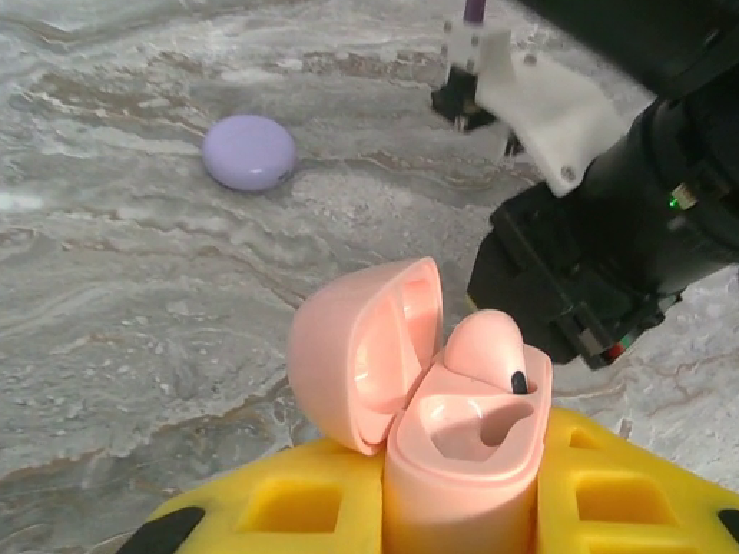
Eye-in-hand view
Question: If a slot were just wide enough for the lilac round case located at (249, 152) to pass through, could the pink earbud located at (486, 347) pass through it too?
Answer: Yes.

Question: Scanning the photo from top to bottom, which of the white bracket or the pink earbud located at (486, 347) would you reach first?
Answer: The white bracket.

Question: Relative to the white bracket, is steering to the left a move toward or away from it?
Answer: Away from.

